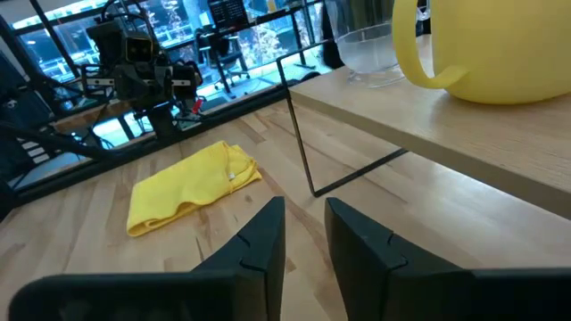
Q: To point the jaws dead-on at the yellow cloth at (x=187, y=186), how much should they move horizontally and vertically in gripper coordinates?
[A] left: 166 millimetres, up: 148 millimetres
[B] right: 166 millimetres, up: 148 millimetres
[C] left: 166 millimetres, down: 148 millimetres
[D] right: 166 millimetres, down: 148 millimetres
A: C
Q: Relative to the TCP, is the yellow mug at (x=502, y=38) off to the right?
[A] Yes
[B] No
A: A
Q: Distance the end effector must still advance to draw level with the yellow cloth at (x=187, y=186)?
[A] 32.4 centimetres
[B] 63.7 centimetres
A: A
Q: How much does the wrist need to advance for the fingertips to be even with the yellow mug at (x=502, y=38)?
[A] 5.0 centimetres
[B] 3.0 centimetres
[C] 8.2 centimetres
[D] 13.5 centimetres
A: A
